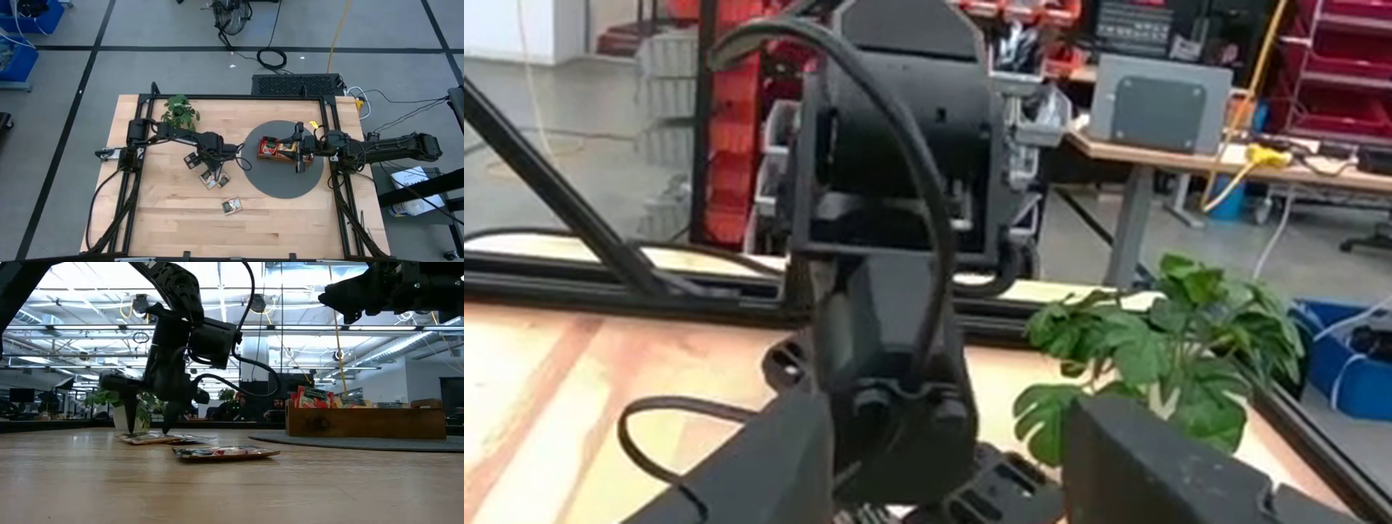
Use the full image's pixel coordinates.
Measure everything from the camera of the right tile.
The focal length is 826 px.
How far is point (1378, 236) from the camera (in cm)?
392.1
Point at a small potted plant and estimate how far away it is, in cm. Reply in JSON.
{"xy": [1181, 356], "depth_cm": 51.9}
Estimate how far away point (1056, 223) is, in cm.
368.0
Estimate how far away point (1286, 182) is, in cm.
221.0
